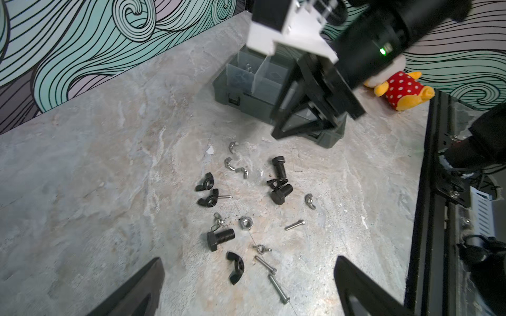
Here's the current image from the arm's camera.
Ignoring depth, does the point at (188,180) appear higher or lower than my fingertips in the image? higher
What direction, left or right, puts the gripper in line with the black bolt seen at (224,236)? left
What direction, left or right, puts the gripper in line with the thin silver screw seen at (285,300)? right
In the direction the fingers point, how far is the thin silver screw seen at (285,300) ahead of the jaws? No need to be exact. around 8 centimetres
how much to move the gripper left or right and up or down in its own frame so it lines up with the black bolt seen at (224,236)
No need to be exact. 4 centimetres to the left, 13 centimetres down
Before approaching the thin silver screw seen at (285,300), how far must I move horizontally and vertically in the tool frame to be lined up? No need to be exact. 5 centimetres to the right, 19 centimetres down
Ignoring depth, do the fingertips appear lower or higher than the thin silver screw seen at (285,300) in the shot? higher
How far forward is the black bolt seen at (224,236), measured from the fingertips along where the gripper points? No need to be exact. around 13 centimetres
